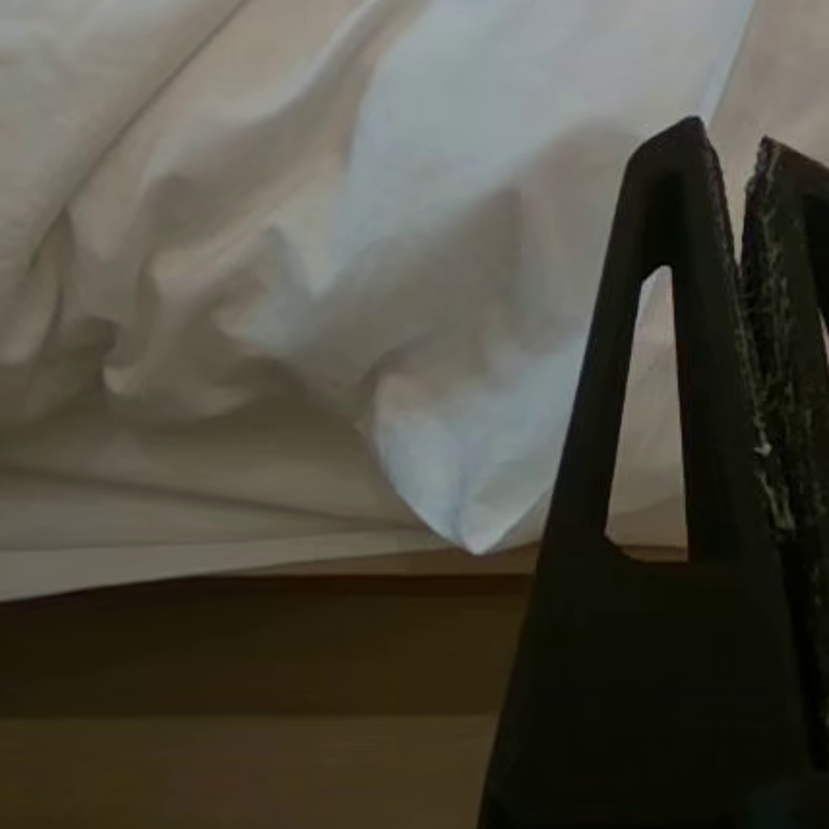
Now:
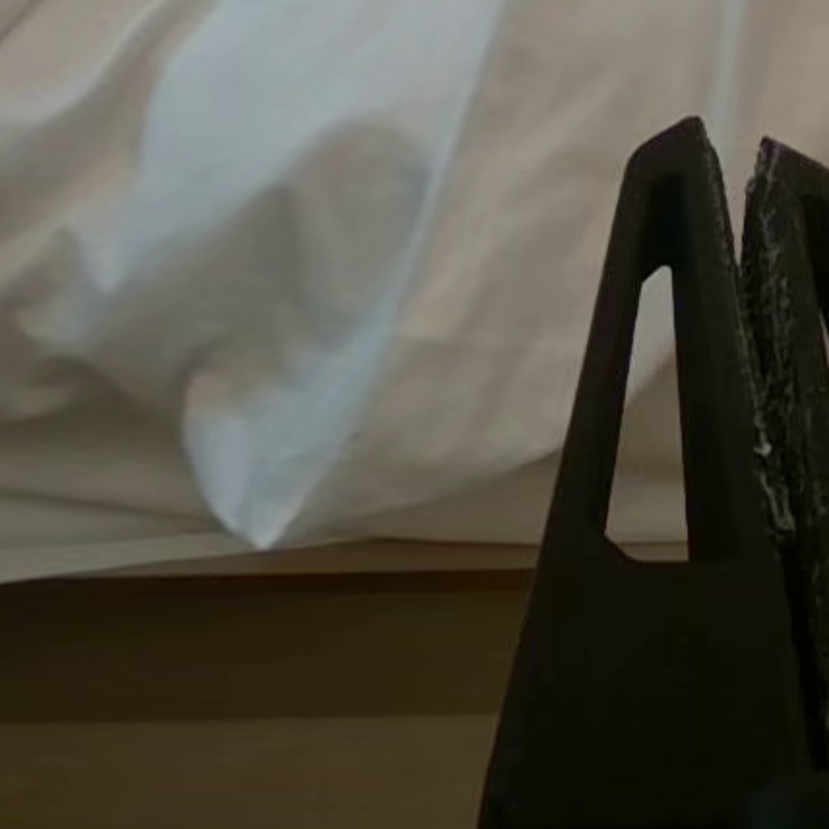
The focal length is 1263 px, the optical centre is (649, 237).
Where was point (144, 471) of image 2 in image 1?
[305, 471]
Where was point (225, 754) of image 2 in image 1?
[330, 750]
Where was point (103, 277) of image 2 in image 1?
[313, 278]
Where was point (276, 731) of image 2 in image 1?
[380, 727]
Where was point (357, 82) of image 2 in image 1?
[589, 84]
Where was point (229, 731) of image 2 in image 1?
[333, 727]
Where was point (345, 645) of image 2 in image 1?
[450, 643]
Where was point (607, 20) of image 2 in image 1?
out of view
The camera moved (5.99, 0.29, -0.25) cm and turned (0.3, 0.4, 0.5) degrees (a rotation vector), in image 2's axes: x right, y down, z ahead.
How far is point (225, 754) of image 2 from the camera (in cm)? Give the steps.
In image 1: (330, 750)
Lens distortion: small
Corrected for the turn = (330, 750) rotated by (-0.3, -0.4, -0.5) degrees = (324, 761)
Disparity in x = 324 - 225 = 99 px
Pixels from centre = 324 - 649 = -325 px
Depth = (focal length * move right - pixels from centre * move ahead) / disparity = (1263 * 5.99 - (-325) * (-0.25)) / 99 = (7565.37 - 81.25) / 99 = 7484.12 / 99 = 75.6 cm
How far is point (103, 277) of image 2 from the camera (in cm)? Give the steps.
In image 1: (313, 278)
Lens distortion: small
Corrected for the turn = (313, 278) rotated by (-0.3, -0.4, -0.5) degrees = (304, 288)
Disparity in x = 304 - 103 = 201 px
Pixels from centre = 304 - 649 = -345 px
Depth = (focal length * move right - pixels from centre * move ahead) / disparity = (1263 * 5.99 - (-345) * (-0.25)) / 201 = (7565.37 - 86.25) / 201 = 7479.12 / 201 = 37.2 cm
